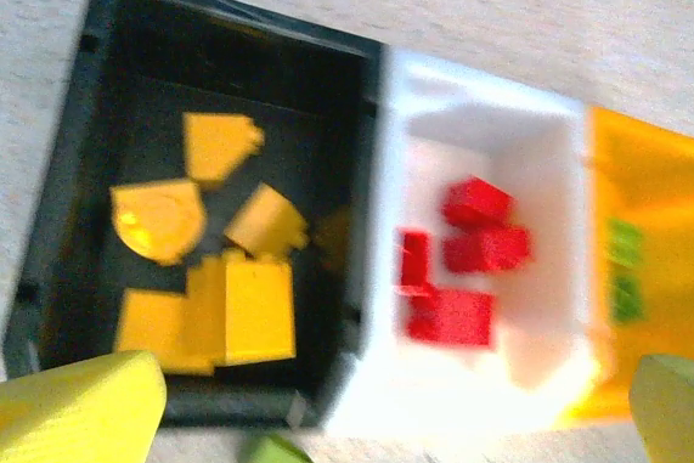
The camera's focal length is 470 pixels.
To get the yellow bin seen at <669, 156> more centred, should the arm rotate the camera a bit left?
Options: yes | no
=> no
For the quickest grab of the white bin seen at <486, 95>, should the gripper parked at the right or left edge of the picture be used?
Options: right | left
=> right
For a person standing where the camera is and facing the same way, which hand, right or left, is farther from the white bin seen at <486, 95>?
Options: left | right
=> left
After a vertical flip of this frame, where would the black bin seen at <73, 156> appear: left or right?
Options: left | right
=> left
